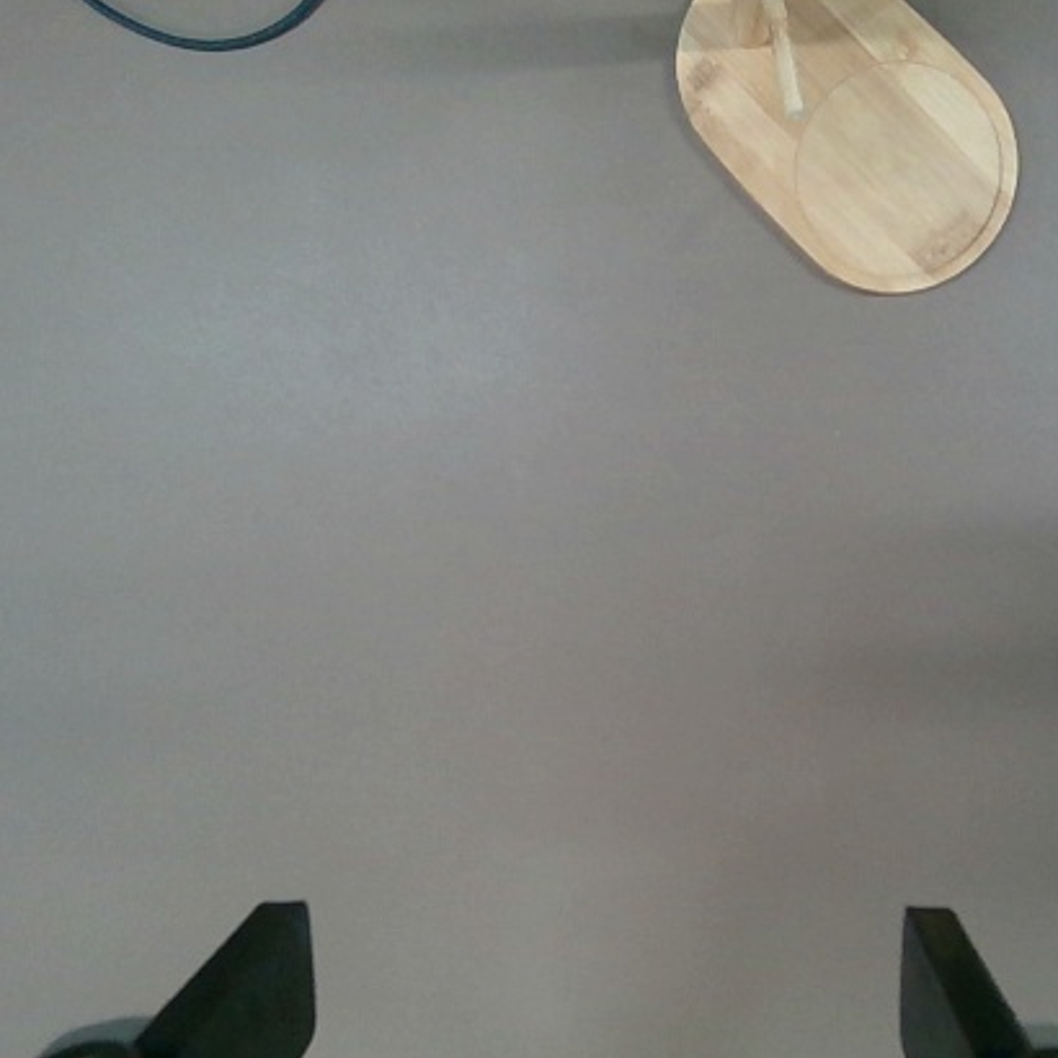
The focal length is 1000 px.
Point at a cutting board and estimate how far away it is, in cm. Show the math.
Pixel: (886, 181)
Endpoints: (759, 202), (933, 29)
Span in pixels = √((933 - 759)² + (202 - 29)²) = 245 px
True span ≈ 13.6 cm
Distance = focal length · true span / span in pixels = 1000 · 13.6 / 245 = 55.5 cm
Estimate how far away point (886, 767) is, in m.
0.644
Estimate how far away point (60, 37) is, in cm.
58.4
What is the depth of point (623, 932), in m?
0.666
